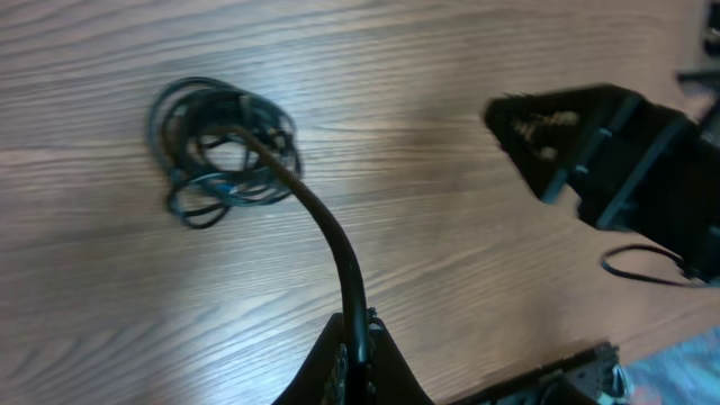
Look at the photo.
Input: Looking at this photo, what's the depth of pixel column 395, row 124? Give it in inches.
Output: 15.5 inches
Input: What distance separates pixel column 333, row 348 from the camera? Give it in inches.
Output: 2.9 inches
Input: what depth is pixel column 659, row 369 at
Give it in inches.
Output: 36.2 inches
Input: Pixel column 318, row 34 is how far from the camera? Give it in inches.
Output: 13.8 inches
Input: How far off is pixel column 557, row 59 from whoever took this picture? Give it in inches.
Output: 18.2 inches
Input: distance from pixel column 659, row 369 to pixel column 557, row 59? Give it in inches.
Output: 36.0 inches
